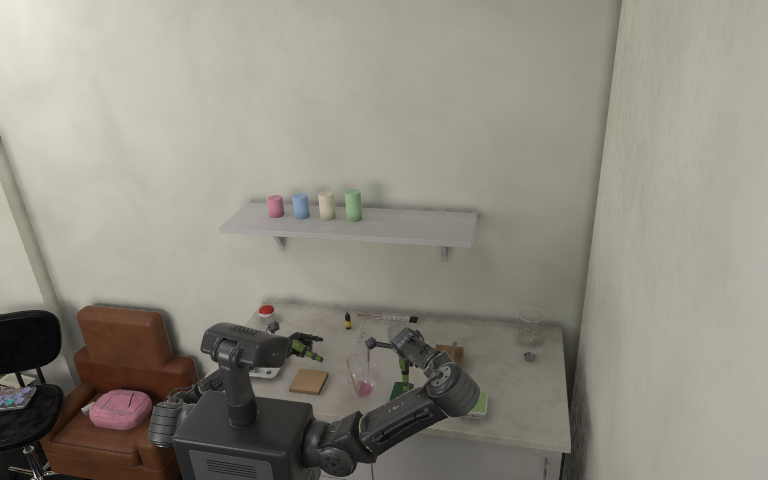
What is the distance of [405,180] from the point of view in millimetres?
2075

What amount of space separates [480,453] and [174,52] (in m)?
1.724

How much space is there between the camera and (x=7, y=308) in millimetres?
2745

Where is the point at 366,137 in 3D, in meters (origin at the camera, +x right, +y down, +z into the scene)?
(-0.062, -0.364, 2.035)

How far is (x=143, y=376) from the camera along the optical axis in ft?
8.794

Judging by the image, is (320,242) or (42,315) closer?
(320,242)

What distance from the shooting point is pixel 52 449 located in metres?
2.583

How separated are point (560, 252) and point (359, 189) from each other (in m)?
0.765

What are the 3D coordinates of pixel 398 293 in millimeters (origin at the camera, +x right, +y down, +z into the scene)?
(58, 214, 2297)

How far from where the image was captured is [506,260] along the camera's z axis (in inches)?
83.69

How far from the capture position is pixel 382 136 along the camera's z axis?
2.020 m

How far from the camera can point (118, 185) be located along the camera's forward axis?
7.780 ft

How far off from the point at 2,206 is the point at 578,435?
252.2 centimetres

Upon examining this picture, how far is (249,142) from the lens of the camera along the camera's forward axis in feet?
7.047

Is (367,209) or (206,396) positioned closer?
(206,396)

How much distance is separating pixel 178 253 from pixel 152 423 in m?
1.182

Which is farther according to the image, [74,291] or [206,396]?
[74,291]

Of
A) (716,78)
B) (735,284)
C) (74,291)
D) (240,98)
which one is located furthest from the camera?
(74,291)

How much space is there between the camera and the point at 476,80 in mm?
1864

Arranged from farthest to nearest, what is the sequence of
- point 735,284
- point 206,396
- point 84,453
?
point 84,453, point 206,396, point 735,284

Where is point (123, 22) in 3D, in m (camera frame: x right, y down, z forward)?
(-0.931, -0.777, 2.049)

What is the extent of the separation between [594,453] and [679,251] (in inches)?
38.30

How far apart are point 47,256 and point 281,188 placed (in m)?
1.264
